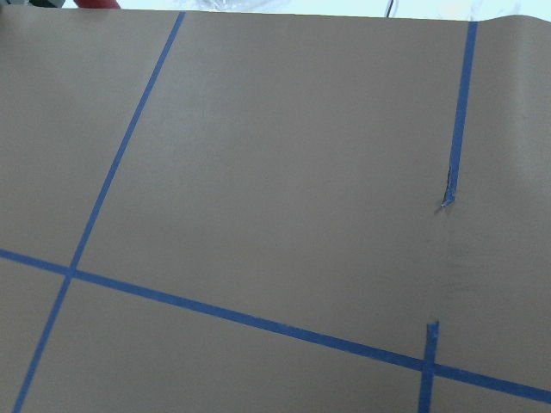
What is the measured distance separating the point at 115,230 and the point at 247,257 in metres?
0.173

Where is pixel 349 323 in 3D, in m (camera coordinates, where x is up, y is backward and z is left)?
(-0.111, -0.388, -0.071)

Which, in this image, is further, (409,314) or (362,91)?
(362,91)

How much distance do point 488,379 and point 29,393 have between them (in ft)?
1.529

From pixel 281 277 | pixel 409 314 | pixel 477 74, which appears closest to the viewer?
pixel 409 314

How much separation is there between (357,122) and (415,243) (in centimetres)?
15.5

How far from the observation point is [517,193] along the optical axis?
395 mm

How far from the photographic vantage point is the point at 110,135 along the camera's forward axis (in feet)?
1.776

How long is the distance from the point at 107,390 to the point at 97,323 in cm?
7.2

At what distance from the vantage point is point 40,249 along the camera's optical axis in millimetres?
500

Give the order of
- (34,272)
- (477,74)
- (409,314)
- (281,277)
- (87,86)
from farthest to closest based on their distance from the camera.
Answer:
1. (87,86)
2. (34,272)
3. (477,74)
4. (281,277)
5. (409,314)

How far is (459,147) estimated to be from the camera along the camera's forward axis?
42.6cm

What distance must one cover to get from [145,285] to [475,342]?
13.40 inches

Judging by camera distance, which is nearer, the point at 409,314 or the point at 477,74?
the point at 409,314

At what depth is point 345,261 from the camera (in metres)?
0.409

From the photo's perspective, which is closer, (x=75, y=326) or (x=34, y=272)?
(x=75, y=326)

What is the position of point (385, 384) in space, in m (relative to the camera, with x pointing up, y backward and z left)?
(-0.159, -0.362, -0.099)

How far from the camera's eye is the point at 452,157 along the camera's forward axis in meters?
0.423

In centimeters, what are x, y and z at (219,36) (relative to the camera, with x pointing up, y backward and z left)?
(24.2, -56.2, 8.0)

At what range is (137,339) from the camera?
430 mm

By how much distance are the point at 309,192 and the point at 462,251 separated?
0.166 metres

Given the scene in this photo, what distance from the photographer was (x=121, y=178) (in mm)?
511

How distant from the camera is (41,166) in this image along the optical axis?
54.9 centimetres
